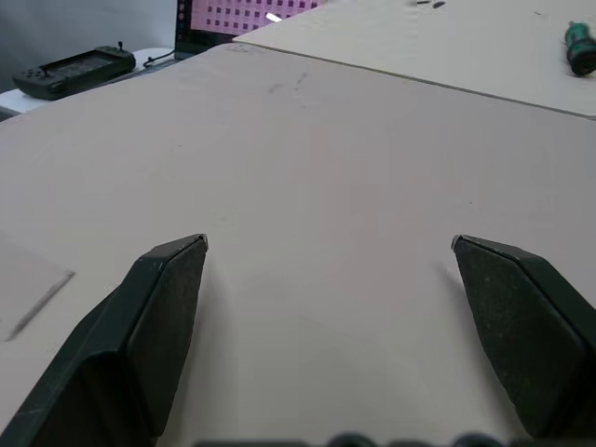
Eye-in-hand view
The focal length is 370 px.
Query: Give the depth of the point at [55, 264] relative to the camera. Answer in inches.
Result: 5
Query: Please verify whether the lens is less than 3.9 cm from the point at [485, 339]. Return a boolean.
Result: false
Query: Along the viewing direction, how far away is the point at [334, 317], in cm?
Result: 10
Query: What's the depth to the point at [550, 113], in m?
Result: 0.21
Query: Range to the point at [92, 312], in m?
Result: 0.07
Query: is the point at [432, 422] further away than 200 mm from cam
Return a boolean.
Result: false
